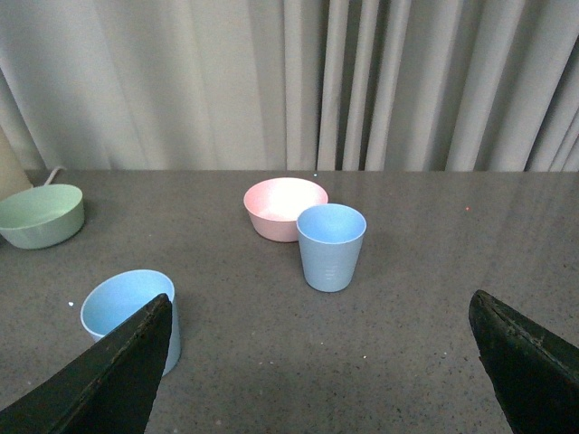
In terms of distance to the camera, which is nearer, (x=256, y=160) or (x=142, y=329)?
(x=142, y=329)

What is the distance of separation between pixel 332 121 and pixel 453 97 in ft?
0.74

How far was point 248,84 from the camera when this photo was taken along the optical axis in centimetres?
61.2

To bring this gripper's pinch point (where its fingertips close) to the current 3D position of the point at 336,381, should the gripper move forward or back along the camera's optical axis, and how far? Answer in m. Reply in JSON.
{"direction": "forward", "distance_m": 0.229}

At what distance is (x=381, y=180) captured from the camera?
2.207 feet

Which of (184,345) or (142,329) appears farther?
(184,345)

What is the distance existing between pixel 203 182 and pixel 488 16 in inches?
21.43

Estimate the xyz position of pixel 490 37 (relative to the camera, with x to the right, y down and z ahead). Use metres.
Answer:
(0.317, -0.290, 0.562)

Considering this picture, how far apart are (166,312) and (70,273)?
17.58 inches

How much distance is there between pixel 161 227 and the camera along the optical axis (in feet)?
1.80

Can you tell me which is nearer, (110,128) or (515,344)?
(515,344)

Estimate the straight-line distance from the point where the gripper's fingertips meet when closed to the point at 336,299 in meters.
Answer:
0.33

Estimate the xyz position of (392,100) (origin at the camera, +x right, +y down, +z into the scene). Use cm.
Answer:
(17.4, -20.4, 60.8)

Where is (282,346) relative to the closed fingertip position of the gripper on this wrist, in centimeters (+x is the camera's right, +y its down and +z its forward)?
(-1.5, 10.4, 26.2)

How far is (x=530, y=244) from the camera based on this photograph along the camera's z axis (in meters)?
0.50

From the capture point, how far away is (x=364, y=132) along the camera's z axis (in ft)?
2.19

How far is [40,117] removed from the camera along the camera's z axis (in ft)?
2.23

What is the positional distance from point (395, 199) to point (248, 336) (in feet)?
1.18

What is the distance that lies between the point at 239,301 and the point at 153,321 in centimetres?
33.8

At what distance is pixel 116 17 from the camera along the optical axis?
56.2 cm

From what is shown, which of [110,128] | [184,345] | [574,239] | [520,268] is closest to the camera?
[184,345]

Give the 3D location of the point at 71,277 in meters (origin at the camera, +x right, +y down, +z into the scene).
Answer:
(-0.277, 0.071, 0.455)

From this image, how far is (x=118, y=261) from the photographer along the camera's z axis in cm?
47.9

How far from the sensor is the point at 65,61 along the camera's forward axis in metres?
0.62

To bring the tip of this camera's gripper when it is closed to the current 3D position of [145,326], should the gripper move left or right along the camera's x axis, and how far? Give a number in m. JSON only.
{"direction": "left", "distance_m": 0.041}

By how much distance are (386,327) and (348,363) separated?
6.3 centimetres

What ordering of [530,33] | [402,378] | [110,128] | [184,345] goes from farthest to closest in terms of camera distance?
[110,128]
[530,33]
[184,345]
[402,378]
